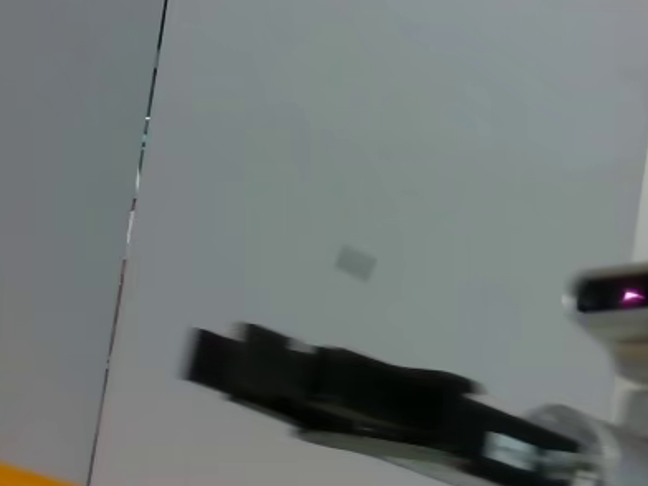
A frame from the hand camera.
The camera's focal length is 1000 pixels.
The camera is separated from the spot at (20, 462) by 74.2cm.
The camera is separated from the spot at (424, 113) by 80.9cm.
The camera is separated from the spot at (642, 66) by 78.0cm.
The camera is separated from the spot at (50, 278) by 73.9cm.
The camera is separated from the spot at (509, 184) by 79.5cm.
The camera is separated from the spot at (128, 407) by 85.5cm.
